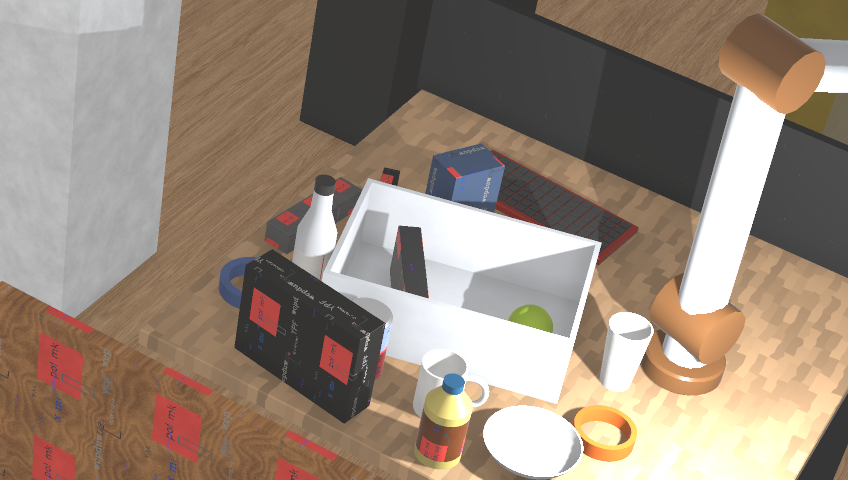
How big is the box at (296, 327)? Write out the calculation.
True size ≈ 22.9 cm
Opposite edges: (242, 291), (374, 380)
Size in pixels = √((374 − 242)² + (380 − 291)²) = 159 px
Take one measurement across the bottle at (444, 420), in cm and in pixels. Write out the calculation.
True size ≈ 6.5 cm
Opposite edges: (421, 415), (467, 426)
Size in pixels = √((467 − 421)² + (426 − 415)²) = 47 px
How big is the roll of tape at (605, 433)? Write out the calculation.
True size ≈ 9.3 cm
Opposite edges: (573, 423), (634, 443)
Size in pixels = √((634 − 573)² + (443 − 423)²) = 64 px
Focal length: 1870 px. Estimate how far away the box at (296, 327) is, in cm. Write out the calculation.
Depth = focal length × true size / size in pixels = 1870 × 22.9 / 159 = 269.3 cm
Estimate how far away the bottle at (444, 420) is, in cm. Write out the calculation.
Depth = focal length × true size / size in pixels = 1870 × 6.5 / 47 = 258.6 cm
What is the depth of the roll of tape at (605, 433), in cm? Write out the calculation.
Depth = focal length × true size / size in pixels = 1870 × 9.3 / 64 = 271.7 cm
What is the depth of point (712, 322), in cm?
276.4
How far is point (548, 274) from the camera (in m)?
2.964
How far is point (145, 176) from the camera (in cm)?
396.9
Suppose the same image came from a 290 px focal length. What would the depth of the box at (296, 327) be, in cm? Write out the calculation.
Depth = focal length × true size / size in pixels = 290 × 22.9 / 159 = 41.8 cm
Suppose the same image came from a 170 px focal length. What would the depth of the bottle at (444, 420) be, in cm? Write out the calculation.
Depth = focal length × true size / size in pixels = 170 × 6.5 / 47 = 23.5 cm
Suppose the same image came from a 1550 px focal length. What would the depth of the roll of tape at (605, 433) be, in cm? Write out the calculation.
Depth = focal length × true size / size in pixels = 1550 × 9.3 / 64 = 225.2 cm
